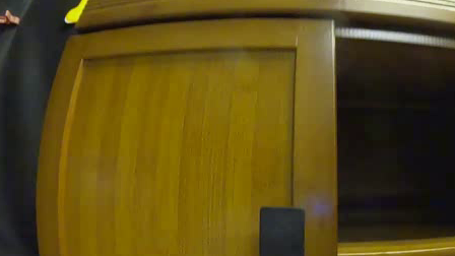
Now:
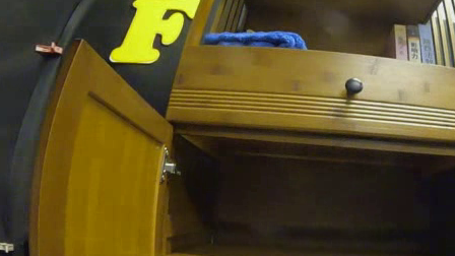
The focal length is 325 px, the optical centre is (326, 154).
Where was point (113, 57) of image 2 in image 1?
[68, 18]
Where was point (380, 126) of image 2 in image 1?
[384, 5]
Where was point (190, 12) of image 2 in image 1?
out of view
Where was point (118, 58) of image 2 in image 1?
[75, 19]
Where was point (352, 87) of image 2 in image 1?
out of view
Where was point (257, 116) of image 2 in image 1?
[196, 2]
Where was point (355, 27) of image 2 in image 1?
out of view
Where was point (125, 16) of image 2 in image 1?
out of view
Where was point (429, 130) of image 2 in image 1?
out of view
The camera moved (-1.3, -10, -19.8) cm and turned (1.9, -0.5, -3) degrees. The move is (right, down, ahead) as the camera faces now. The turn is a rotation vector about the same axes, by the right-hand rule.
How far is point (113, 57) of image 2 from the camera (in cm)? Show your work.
In image 1: (68, 18)
Lens distortion: too large to triangulate
Depth by eye ≈ 87.4 cm
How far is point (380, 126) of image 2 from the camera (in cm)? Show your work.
In image 1: (384, 5)
Lens distortion: too large to triangulate
Depth by eye ≈ 48.0 cm
